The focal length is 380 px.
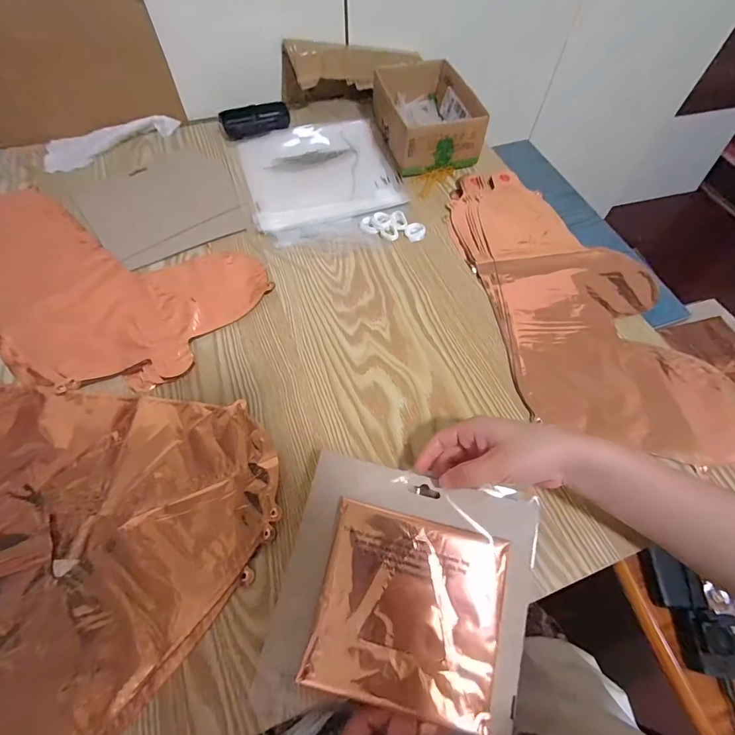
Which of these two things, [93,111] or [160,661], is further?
[93,111]

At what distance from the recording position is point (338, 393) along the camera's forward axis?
0.400m

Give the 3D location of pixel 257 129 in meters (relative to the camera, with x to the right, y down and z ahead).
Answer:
(-0.184, -0.397, 0.627)

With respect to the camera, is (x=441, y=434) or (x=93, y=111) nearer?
(x=441, y=434)

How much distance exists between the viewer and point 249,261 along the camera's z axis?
488 millimetres

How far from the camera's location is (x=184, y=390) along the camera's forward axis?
398 millimetres

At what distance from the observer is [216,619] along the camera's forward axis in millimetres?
302

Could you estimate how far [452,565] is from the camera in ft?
0.981

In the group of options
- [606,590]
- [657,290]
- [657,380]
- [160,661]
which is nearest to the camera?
[160,661]

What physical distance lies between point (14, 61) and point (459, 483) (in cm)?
84.3

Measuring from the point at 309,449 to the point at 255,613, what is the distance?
5.51 inches

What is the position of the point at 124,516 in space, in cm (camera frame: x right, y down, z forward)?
(-21.8, 13.4, 33.8)

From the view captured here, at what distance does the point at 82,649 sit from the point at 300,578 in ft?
0.575

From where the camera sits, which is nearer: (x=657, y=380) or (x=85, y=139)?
(x=657, y=380)

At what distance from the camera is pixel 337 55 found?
61.8cm

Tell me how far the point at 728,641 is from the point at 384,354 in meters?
0.664

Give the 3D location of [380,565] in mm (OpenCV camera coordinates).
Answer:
(10, 158, 301)

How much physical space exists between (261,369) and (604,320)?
402 mm

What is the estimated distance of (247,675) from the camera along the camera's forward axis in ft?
0.937

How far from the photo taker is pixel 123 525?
0.334 m

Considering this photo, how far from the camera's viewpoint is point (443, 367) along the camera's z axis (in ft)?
1.368

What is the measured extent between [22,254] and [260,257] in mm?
313

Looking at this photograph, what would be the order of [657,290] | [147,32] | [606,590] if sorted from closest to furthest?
[657,290] → [147,32] → [606,590]
